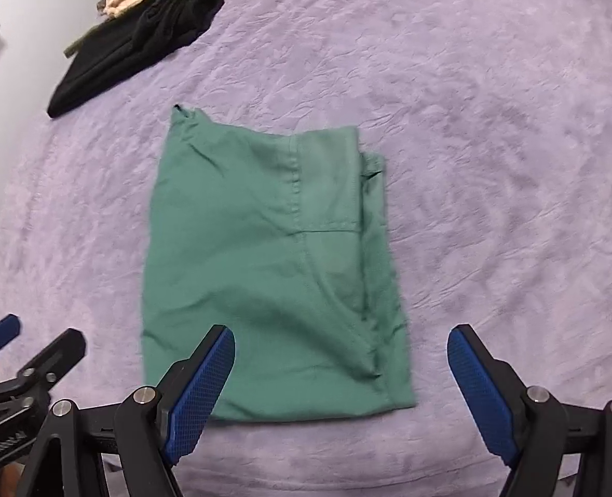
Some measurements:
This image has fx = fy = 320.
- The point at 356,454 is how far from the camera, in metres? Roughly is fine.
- Roughly 0.24 metres
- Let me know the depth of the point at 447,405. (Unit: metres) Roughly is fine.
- Roughly 0.23 metres
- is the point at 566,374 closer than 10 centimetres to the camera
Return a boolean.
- False
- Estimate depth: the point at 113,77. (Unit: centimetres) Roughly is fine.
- Roughly 50 centimetres
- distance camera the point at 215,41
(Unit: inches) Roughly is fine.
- Roughly 18 inches
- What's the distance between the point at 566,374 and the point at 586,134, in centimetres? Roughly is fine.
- Roughly 29 centimetres
